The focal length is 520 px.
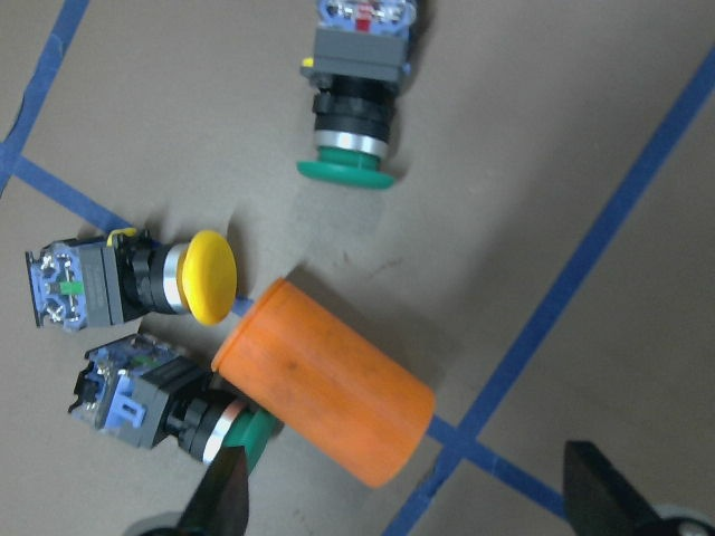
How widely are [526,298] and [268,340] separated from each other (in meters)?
0.11

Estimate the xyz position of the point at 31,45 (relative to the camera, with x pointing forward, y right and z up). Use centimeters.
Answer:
(22.6, -14.4, 9.9)

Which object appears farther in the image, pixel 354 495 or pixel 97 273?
pixel 354 495

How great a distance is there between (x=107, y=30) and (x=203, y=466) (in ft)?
0.67

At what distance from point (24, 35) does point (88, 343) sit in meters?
0.14

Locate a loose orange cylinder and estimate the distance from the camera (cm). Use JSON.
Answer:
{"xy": [325, 385], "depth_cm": 19.2}

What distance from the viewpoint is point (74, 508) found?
0.26 m

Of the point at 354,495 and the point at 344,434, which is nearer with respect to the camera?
the point at 344,434

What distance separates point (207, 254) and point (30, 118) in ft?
0.36

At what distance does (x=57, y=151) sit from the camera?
0.23 m

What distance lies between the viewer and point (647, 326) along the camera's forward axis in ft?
0.72

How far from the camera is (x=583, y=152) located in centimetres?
21.2

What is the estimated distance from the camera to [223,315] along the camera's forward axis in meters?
0.22

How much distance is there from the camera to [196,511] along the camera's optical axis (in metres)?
0.11

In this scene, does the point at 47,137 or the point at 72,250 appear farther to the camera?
the point at 47,137

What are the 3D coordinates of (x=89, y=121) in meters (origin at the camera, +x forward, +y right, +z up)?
(0.229, -0.120, 0.066)

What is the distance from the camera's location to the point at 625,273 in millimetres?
218

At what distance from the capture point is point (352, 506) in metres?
0.25
